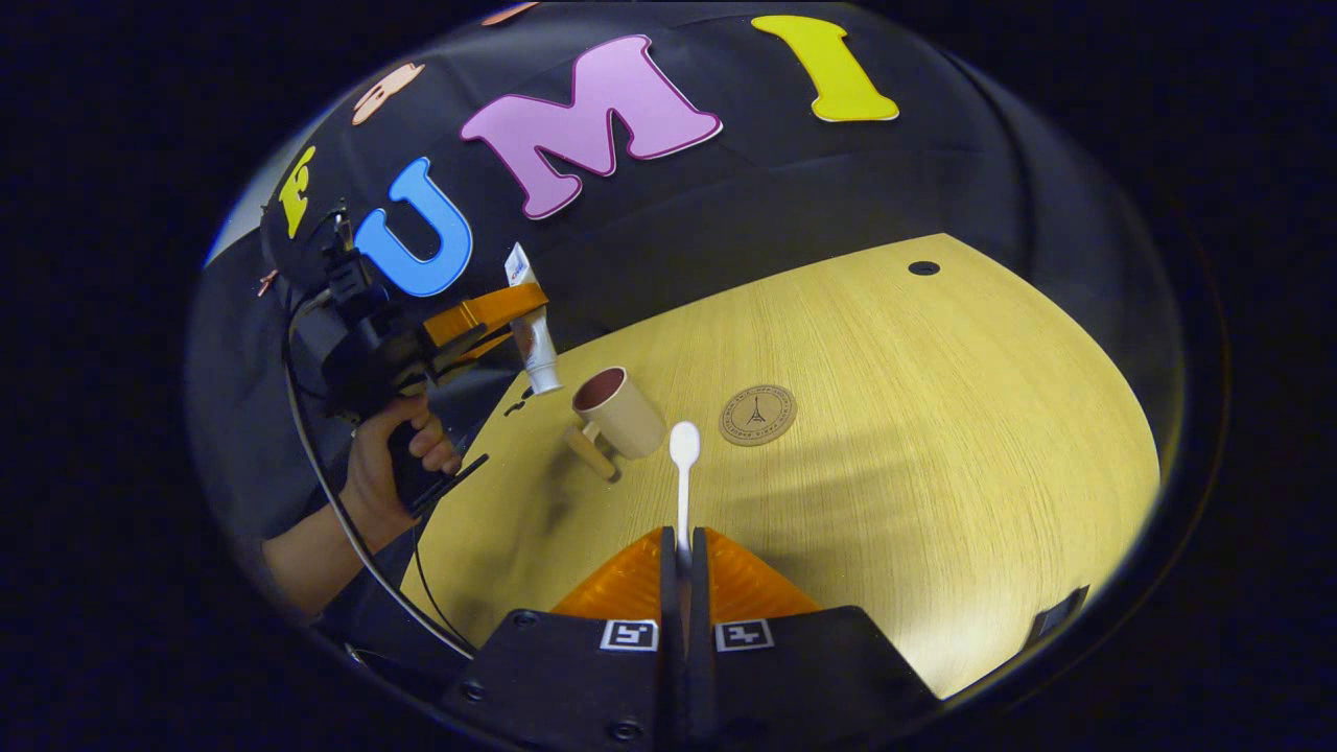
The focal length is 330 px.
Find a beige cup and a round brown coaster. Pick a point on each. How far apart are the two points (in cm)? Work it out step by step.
Beige cup: pixel (618, 410), depth ~ 35.6 cm
Round brown coaster: pixel (756, 415), depth ~ 36.4 cm
Gap in the image plane ~ 15.2 cm
Depth gap = 36.4 - 35.6 = 0.8 cm
Distance = sqrt(gap in the image plane**2 + depth gap**2) = sqrt(15.2**2 + 0.8**2) = 15.2 cm
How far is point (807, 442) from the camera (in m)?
0.302
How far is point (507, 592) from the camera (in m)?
0.314
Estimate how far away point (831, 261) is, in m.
0.526
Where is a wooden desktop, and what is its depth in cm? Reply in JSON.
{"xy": [919, 418], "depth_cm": 24.9}
